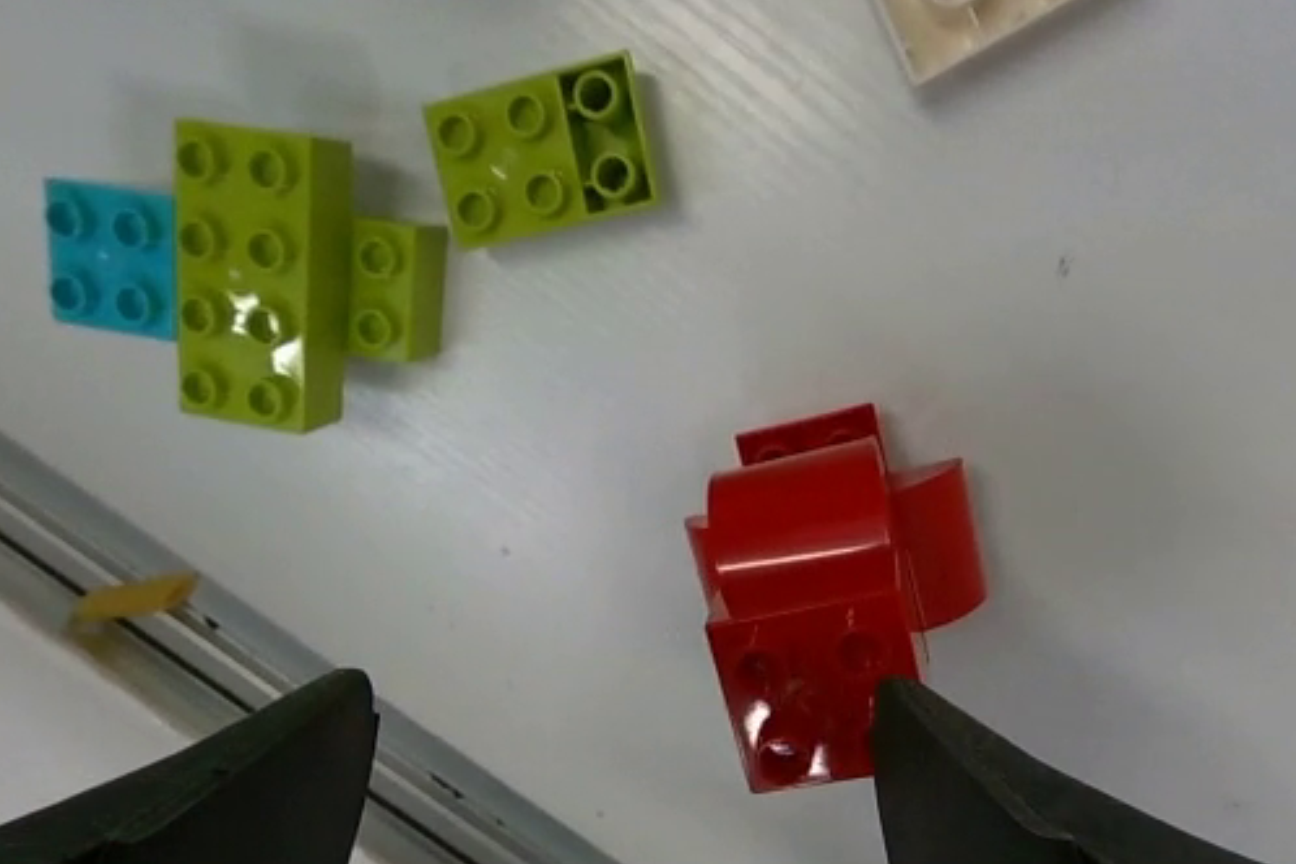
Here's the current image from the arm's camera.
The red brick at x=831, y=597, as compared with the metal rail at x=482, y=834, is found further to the right in the image.
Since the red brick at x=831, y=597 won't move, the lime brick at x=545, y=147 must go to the right in the image to meet it.
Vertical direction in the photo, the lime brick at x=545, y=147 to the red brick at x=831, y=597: down.
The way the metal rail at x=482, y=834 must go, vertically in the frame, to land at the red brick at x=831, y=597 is up.
